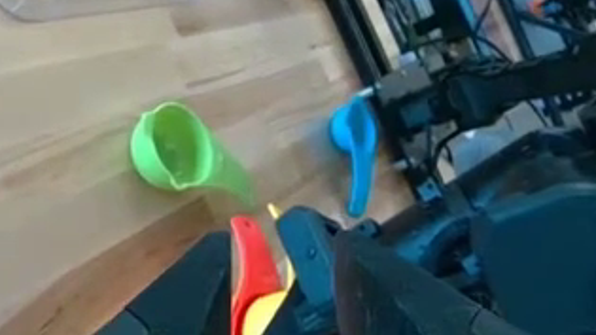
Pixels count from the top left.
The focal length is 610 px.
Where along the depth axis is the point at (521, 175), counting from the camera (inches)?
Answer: The camera is 11.1 in from the point at (521, 175).
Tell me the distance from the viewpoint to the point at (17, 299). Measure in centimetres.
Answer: It's roughly 34.5 cm from the lens.
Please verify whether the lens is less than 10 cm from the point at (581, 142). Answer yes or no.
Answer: No
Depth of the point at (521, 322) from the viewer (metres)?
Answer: 0.256 m from the camera.
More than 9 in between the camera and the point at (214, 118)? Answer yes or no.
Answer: Yes
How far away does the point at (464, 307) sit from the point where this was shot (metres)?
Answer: It's about 0.079 m away.
